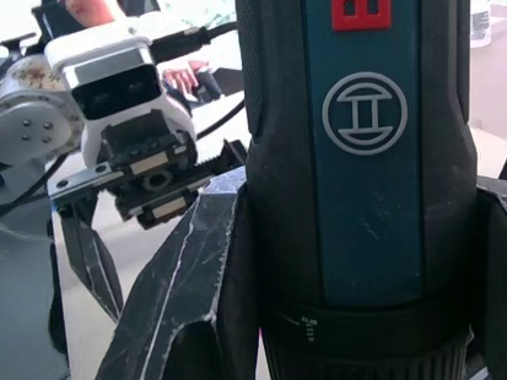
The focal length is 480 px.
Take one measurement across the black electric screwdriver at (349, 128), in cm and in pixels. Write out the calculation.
Real size ~ 3.2 cm
Edge pixels: (251, 130), (466, 126)
Apparent size = sqrt((466 - 251)**2 + (130 - 126)**2) = 215 px
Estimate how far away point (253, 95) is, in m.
0.072
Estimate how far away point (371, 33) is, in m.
0.065
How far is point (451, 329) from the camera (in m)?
0.078
